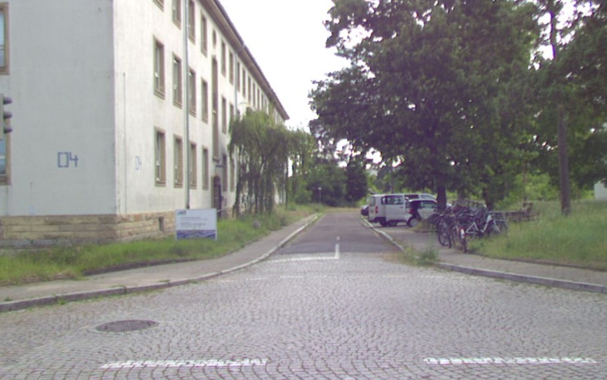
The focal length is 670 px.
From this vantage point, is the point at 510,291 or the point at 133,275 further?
the point at 133,275

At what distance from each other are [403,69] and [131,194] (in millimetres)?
12271

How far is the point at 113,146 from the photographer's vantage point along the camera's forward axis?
21317 millimetres

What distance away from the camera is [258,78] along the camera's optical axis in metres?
57.2

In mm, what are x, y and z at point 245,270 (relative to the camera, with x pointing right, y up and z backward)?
(-1345, -1807, -15456)

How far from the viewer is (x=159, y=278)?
13929 millimetres

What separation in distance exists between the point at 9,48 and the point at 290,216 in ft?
95.6

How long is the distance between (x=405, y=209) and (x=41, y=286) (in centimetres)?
2688

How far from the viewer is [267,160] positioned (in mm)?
40799

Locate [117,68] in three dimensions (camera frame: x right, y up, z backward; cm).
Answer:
(-599, 380, -2169)

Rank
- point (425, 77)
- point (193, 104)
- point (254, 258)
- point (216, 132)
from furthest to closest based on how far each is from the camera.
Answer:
1. point (216, 132)
2. point (193, 104)
3. point (425, 77)
4. point (254, 258)

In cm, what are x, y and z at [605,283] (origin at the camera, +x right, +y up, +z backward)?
(504, -151, -1111)

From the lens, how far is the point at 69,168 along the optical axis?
21.4 meters

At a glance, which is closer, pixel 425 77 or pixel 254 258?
pixel 254 258

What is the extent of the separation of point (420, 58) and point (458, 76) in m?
1.73

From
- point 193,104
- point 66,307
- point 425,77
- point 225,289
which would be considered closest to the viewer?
point 66,307

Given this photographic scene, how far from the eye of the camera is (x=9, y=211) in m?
21.5

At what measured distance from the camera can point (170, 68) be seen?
1121 inches

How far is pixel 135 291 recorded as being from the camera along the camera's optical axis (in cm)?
1238

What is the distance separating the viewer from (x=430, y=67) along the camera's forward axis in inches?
1158

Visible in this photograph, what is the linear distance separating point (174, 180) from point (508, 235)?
14.5 metres

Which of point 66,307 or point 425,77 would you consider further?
point 425,77

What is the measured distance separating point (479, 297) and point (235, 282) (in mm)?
4978
